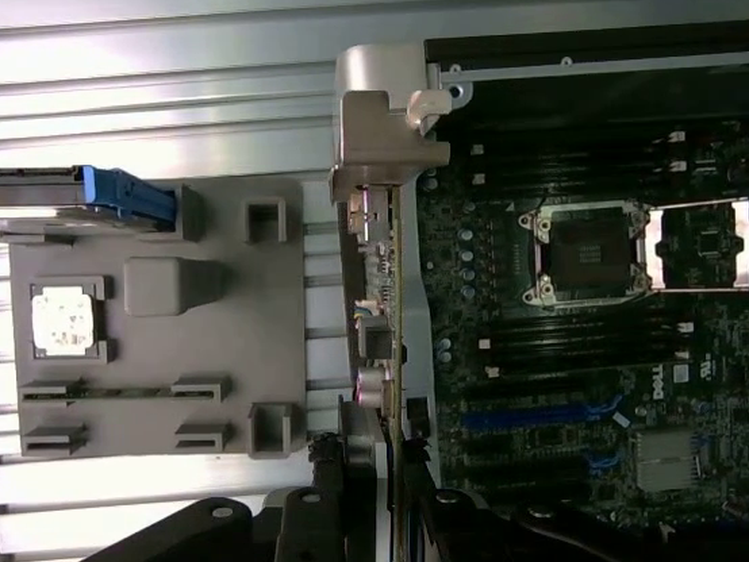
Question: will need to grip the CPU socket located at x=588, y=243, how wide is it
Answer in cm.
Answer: ~8.2 cm

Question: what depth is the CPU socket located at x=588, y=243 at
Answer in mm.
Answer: ~386 mm

